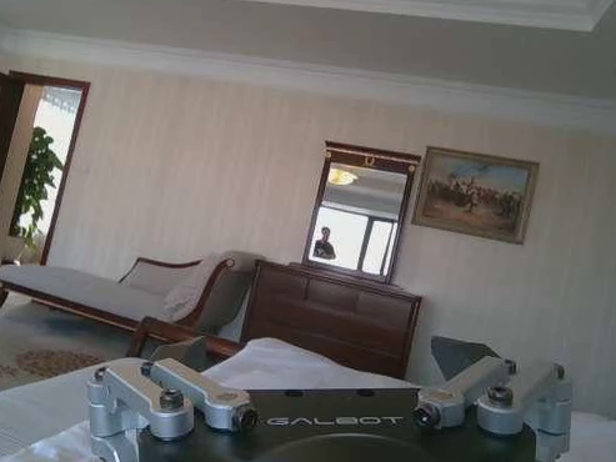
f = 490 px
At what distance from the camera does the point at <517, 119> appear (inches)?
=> Maybe 139 inches.
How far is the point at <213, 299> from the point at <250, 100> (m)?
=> ~1.68 metres
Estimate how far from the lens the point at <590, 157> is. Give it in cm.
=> Depth: 341 centimetres.
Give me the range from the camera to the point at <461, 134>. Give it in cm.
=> About 361 centimetres.
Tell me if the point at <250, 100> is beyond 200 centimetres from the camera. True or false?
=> true
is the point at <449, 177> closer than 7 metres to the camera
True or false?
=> true
